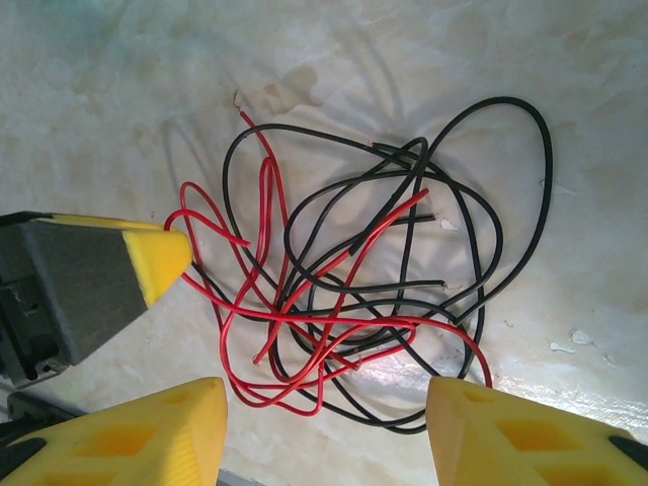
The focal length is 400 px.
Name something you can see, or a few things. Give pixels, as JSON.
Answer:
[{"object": "cables", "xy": [365, 294]}]

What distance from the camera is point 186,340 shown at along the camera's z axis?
313mm

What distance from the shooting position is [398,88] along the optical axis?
21.9 cm

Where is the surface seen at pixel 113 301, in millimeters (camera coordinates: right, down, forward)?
(-86, 22, 162)

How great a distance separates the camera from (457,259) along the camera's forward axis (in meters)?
0.212

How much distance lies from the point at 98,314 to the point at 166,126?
7.54 inches

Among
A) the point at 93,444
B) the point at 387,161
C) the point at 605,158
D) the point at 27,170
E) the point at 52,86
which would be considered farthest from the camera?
the point at 27,170

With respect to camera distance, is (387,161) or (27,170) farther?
(27,170)

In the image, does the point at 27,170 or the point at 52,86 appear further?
the point at 27,170

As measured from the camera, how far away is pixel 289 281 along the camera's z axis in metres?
0.260

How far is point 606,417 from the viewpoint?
0.604ft

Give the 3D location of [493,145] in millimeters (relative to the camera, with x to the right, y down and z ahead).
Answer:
(85, -51, 199)

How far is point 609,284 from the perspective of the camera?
181 millimetres

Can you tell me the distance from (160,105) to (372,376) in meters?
0.253

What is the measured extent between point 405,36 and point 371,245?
0.380 feet

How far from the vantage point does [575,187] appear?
184mm

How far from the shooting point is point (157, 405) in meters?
0.075

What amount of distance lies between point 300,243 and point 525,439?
196mm
